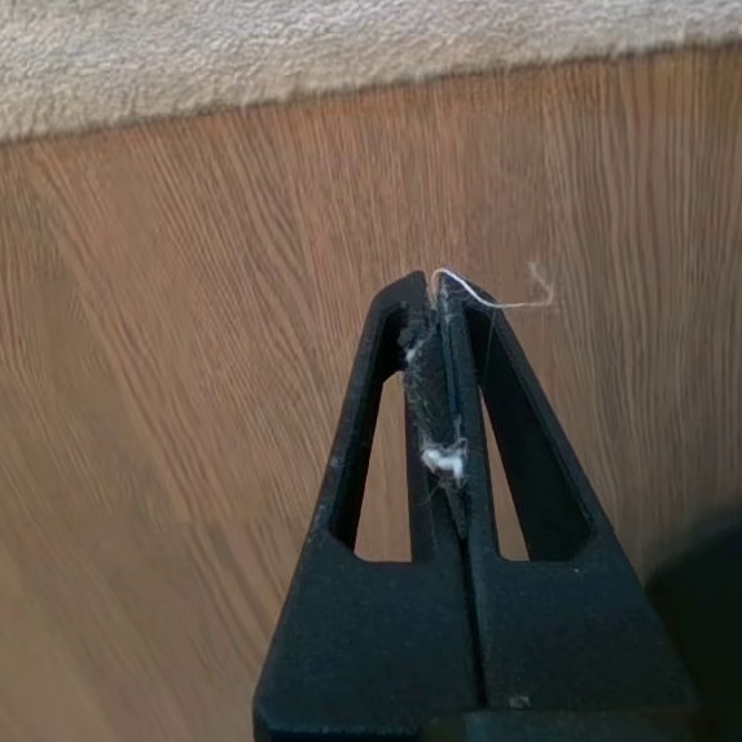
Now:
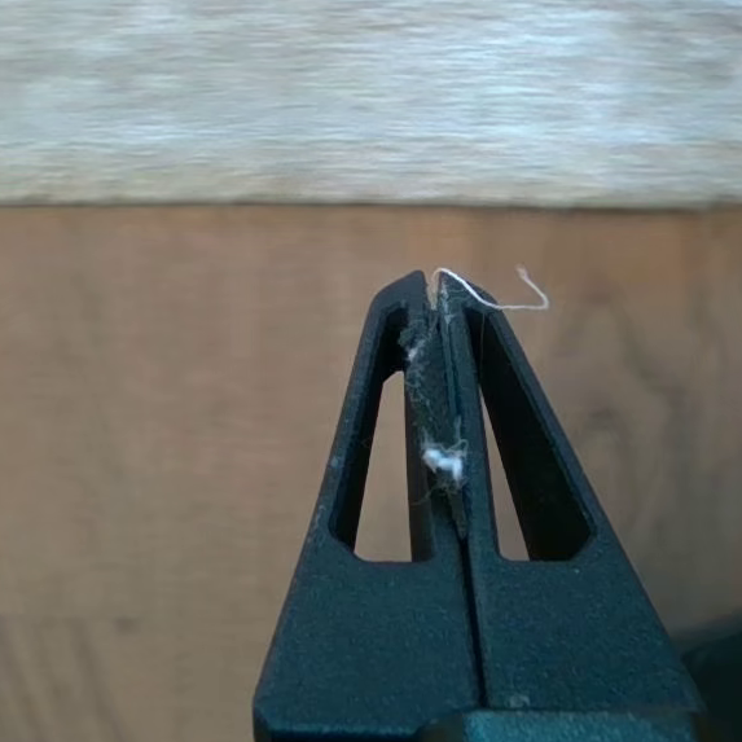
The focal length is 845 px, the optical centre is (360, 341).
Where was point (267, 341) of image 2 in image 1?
[472, 225]
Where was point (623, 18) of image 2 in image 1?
out of view
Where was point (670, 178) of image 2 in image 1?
out of view
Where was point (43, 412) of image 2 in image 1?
[239, 327]
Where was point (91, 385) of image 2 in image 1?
[286, 294]
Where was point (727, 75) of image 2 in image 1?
out of view
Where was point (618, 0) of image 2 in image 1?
out of view
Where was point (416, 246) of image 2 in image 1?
[638, 99]
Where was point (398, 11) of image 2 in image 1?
out of view
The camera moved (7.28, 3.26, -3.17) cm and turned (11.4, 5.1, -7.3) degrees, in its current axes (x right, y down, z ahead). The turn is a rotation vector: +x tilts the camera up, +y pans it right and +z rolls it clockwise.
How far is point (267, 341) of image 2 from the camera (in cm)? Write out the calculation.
Same point in image 1: (472, 225)
Lens distortion: small
Corrected for the turn = (472, 225) rotated by (-11.4, -5.1, 7.3) degrees = (399, 404)
Parallax in x = 399 - 267 = 132 px
Pixels from centre = 399 - 360 = 39 px
Depth = (focal length * move right - pixels from centre * move ahead) / parallax = (845 * 7.28 - 39 * (-3.17)) / 132 = (6151.6 - (-123.63)) / 132 = 6275.23 / 132 = 47.5 cm
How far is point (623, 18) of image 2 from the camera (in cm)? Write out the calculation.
Same point in image 1: out of view, so can't triangulate
Depth by eye ~ 38.3 cm
